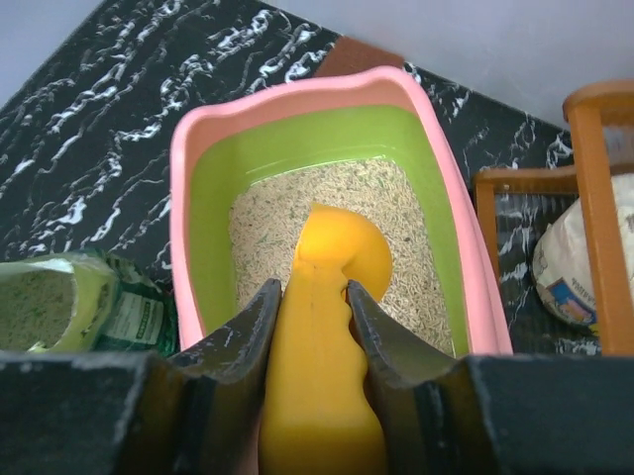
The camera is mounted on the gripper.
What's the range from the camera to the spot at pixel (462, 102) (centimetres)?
48.9cm
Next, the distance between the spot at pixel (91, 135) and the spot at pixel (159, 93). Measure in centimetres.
11.4cm
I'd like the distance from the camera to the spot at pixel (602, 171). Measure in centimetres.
27.9cm
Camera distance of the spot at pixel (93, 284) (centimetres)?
29.3cm
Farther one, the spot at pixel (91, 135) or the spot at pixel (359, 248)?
the spot at pixel (91, 135)
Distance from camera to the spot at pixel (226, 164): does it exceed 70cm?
no
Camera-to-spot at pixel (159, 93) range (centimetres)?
55.7cm
